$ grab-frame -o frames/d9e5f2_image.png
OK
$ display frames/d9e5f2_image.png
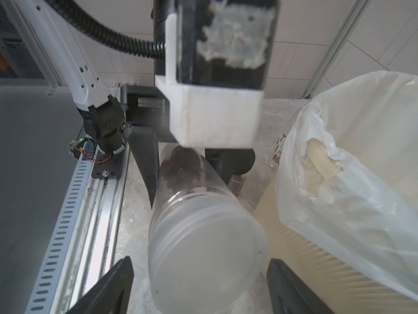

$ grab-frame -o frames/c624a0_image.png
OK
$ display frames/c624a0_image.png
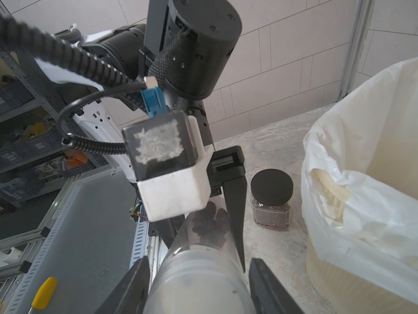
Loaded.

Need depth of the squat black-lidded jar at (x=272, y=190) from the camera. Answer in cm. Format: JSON {"result_cm": 37.9}
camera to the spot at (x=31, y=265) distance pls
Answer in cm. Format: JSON {"result_cm": 52.0}
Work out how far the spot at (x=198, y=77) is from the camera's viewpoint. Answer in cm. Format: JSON {"result_cm": 16.2}
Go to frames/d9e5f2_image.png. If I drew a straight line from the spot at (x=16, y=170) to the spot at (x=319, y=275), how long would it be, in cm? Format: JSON {"result_cm": 66.3}
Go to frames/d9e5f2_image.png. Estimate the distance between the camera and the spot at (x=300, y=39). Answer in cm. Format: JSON {"result_cm": 67.1}
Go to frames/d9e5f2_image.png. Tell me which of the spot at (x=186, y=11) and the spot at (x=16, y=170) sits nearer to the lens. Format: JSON {"result": "spot at (x=186, y=11)"}
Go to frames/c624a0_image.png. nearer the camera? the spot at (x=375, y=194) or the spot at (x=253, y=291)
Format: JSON {"result": "spot at (x=253, y=291)"}
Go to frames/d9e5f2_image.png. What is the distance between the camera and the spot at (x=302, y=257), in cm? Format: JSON {"result_cm": 22.4}
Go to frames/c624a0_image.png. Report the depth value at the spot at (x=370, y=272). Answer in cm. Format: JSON {"result_cm": 14.2}
